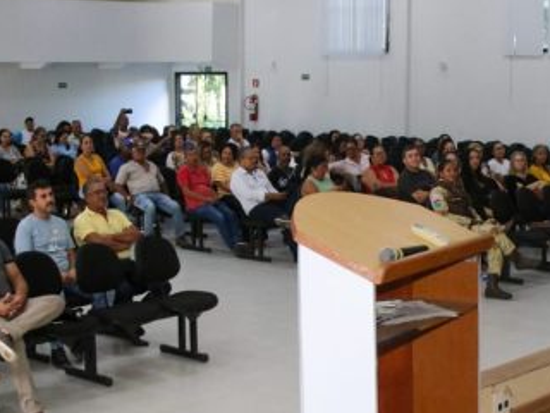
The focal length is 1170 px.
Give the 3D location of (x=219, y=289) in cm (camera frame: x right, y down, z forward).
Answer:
(-45, 67, 938)

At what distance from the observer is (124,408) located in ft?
20.2

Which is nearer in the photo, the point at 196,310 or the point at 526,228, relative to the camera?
the point at 196,310

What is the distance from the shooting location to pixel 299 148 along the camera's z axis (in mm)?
18206

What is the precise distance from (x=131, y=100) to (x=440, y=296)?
736 inches

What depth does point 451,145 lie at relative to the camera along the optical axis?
43.8 feet

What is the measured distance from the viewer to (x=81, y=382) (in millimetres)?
6671

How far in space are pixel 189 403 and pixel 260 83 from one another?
1516 cm

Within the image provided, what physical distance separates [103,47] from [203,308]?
45.0 feet

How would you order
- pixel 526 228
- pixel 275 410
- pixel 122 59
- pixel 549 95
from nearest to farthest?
pixel 275 410
pixel 526 228
pixel 549 95
pixel 122 59

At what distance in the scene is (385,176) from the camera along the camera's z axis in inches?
491

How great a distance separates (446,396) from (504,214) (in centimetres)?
567

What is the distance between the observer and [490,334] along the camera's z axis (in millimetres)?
7640

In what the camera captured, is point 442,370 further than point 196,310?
No

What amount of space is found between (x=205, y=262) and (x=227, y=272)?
58 centimetres

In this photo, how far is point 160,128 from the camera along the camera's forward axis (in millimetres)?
22790

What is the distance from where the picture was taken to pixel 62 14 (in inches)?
769

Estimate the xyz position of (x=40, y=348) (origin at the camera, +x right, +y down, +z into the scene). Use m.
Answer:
(-1.50, 0.91, 7.50)

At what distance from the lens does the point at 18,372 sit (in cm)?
594

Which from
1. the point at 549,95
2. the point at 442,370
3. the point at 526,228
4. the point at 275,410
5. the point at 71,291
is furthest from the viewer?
the point at 549,95

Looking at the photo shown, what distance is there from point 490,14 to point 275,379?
12.3 metres

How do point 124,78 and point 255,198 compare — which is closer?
point 255,198

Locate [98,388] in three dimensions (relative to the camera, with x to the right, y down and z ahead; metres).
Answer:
(-0.99, 1.02, 6.56)
